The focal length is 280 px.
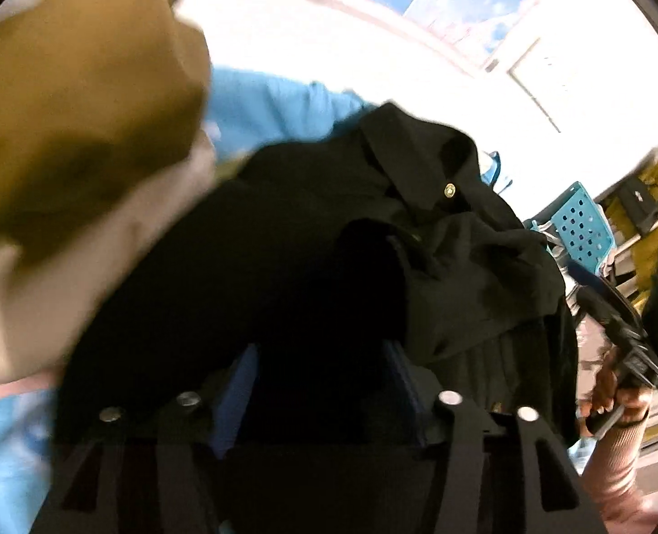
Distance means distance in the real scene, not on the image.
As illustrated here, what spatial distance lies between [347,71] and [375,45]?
1.69 inches

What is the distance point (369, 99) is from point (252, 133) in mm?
141

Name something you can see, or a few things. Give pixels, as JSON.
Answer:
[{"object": "pink ribbed sleeve", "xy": [617, 457]}]

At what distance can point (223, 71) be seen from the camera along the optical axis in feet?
0.65

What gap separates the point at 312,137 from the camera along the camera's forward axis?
0.916ft

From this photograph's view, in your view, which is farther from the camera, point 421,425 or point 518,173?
point 518,173

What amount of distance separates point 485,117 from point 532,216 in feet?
1.87

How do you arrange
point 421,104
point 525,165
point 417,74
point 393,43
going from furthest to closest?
point 525,165, point 421,104, point 417,74, point 393,43

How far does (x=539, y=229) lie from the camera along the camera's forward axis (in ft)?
2.28

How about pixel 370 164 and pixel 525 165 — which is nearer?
pixel 370 164

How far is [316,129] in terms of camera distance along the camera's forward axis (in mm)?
273

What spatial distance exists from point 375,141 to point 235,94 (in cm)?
13.8

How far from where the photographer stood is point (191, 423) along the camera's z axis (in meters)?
0.06

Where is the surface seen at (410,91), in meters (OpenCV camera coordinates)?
(0.100, -0.213, 0.279)

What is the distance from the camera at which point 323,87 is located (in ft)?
0.81

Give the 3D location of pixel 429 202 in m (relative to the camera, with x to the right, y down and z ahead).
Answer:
(0.094, -0.060, 0.243)

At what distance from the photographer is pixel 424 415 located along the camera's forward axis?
71mm

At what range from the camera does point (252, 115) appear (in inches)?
9.30
